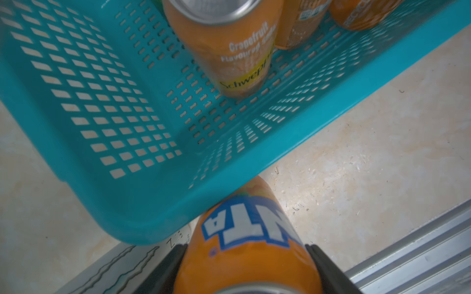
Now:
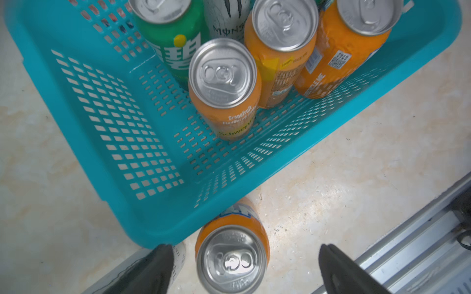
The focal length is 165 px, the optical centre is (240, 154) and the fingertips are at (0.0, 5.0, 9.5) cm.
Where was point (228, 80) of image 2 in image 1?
out of view
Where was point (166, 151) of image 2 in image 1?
[157, 114]
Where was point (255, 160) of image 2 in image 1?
[272, 122]
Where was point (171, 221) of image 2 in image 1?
[158, 207]
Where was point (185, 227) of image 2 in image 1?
[177, 215]
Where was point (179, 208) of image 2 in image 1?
[172, 188]
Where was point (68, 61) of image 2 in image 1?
out of view
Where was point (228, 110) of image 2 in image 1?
[228, 28]
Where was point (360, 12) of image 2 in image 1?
out of view
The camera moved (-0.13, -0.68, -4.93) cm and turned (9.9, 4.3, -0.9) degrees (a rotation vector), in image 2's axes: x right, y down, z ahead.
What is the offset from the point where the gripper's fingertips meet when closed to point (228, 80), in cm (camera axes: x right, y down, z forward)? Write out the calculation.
Same point in image 1: out of view, so can't triangulate
Depth ≈ 12.8 cm
Right of the camera ≈ -0.9 cm
Down from the camera ≈ -5.3 cm
From the fingertips = (right, down, depth) - fingertips = (-0.9, -5.3, 12.8) - (0.0, 5.0, 9.5) = (-0.9, -10.3, 3.3) cm
Between the fingers? no
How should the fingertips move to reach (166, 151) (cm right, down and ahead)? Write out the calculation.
Same point in image 1: (157, 114)
Lens distortion: small
Without the rotation = (157, 114) rotated by (-9.9, -4.3, 0.9) degrees = (144, 141)
Parallax in x = 144 - 166 = -22 px
Pixels from centre = 144 - 240 = -96 px
Depth = (focal length * move right - pixels from centre * move ahead) / parallax = (165 * (-0.13) - (-96) * (-4.93)) / (-22) = (-21.45 - 473.28) / (-22) = -494.73 / (-22) = 22.5 cm
Right of the camera = (x - centre x) * depth / focal length = (166 - 240) * 22.5 / 165 = -10.1 cm
Down from the camera = (y - centre y) * depth / focal length = (151 - 154) * 22.5 / 165 = -0.4 cm
From the fingertips = (right, down, depth) - fingertips = (-10.1, -0.4, 22.5) - (0.0, 5.0, 9.5) = (-10.1, -5.4, 13.0) cm
Between the fingers? no
